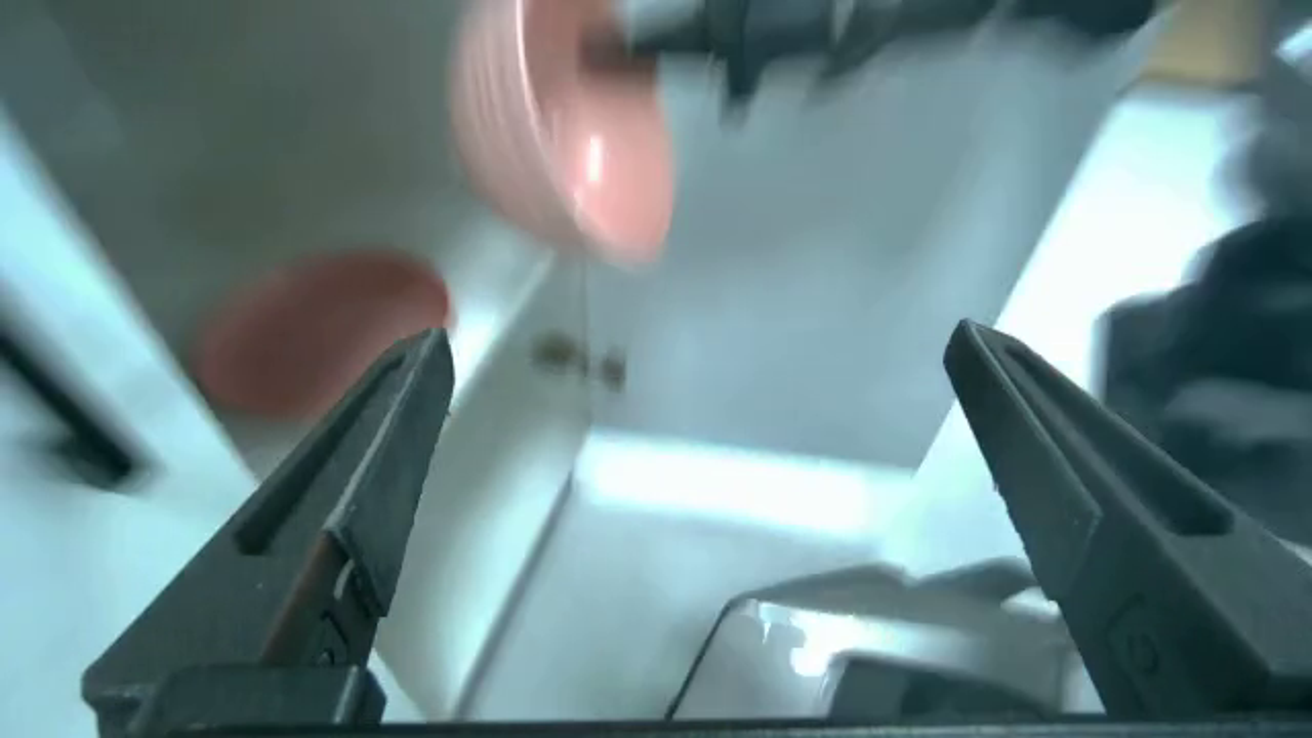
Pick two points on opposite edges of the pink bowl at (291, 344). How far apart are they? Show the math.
Actual size ≈ 16.1 cm
Opposite edges: (216, 401), (407, 259)
Size in the image = √((407 − 216)² + (401 − 259)²) = 238 px
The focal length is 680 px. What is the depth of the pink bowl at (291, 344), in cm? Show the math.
Distance from the camera = focal length × actual size / size in the image = 680 × 16.1 / 238 = 46.0 cm
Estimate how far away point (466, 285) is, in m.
0.540
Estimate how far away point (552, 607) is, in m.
0.798
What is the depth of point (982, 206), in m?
0.570
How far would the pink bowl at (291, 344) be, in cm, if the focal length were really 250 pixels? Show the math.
Distance from the camera = focal length × actual size / size in the image = 250 × 16.1 / 238 = 16.9 cm
